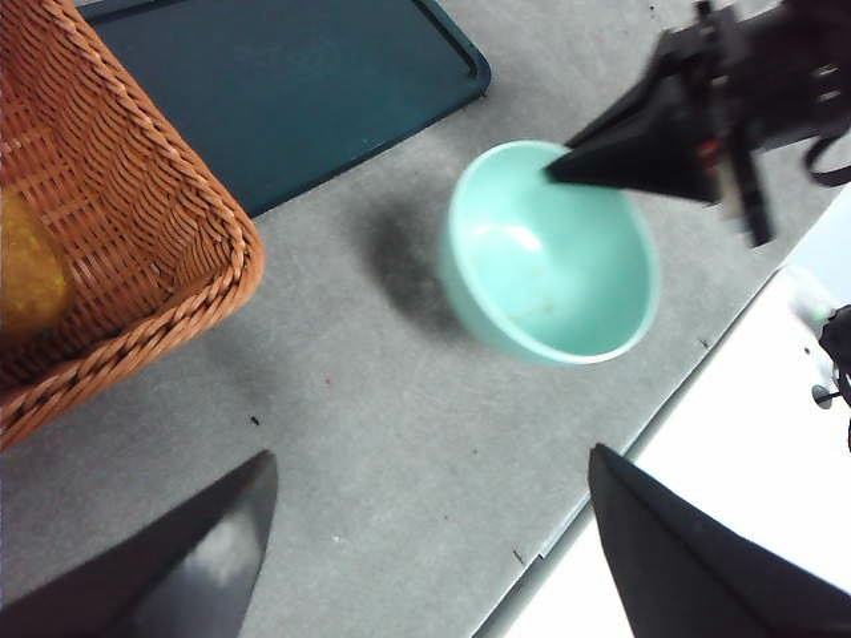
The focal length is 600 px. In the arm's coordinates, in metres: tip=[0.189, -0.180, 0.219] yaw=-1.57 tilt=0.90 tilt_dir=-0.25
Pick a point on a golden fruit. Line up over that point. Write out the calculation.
Golden fruit: pixel (27, 274)
Going straight down, the gripper lands at: (311, 573)
Gap right in the picture ≈ -0.133 m
Gap up in the picture ≈ 0.101 m
Picture right, in the arm's axes = (cos(yaw), sin(yaw)) = (cos(-1.57), sin(-1.57)) = (0.001, -1.000)
Picture up, in the arm's axes = (-sin(yaw), cos(yaw)) = (1.000, 0.001)
Move = gap right × picture right + gap up × picture up = -0.133 × (0.001, -1.000) + 0.101 × (1.000, 0.001) = (0.101, 0.133) m
Goal = tip + move = (0.189, -0.180) + (0.101, 0.133) = (0.290, -0.047) m
Length of the move = √(0.101² + 0.133²) = 0.167 m
Already lined up (within 0.02 m)? 0.167 ≥ 0.02, so no
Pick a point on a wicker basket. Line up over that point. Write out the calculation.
Wicker basket: pixel (120, 201)
Going straight down, the gripper lands at: (311, 573)
Gap right in the picture ≈ -0.117 m
Gap up in the picture ≈ 0.167 m
Picture right, in the arm's axes = (cos(yaw), sin(yaw)) = (cos(-1.57), sin(-1.57)) = (0.001, -1.000)
Picture up, in the arm's axes = (-sin(yaw), cos(yaw)) = (1.000, 0.001)
Move = gap right × picture right + gap up × picture up = -0.117 × (0.001, -1.000) + 0.167 × (1.000, 0.001) = (0.167, 0.117) m
Goal = tip + move = (0.189, -0.180) + (0.167, 0.117) = (0.356, -0.063) m
Length of the move = √(0.167² + 0.117²) = 0.204 m
Already lined up (within 0.02 m)? 0.204 ≥ 0.02, so no
